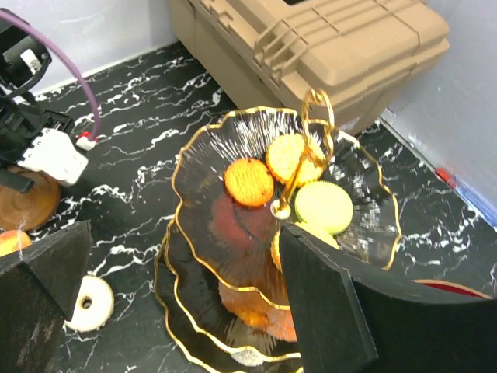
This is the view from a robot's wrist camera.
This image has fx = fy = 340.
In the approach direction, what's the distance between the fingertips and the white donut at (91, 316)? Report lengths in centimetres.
Roughly 7.0 cm ahead of the tips.
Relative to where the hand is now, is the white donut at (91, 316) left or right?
Left, I think.
